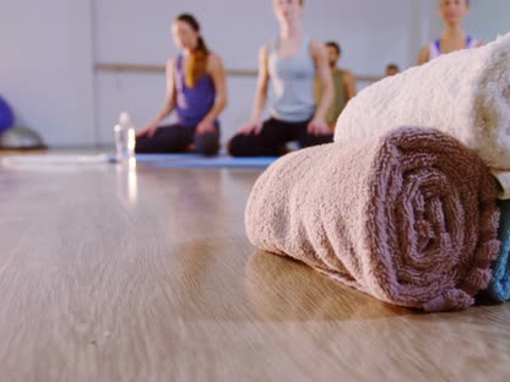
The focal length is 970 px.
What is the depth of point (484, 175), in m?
0.831
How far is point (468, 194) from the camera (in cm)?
82.8
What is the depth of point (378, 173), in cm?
79.5
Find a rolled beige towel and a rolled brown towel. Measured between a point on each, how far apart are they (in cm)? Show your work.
Rolled beige towel: pixel (495, 105), depth ≈ 80.6 cm
Rolled brown towel: pixel (385, 216), depth ≈ 79.4 cm
Gap in the image plane ≈ 12.9 cm
Depth gap = 80.6 - 79.4 = 1.2 cm
Distance = sqrt(gap in the image plane^2 + depth gap^2) = sqrt(12.9^2 + 1.2^2) = 13.0 cm
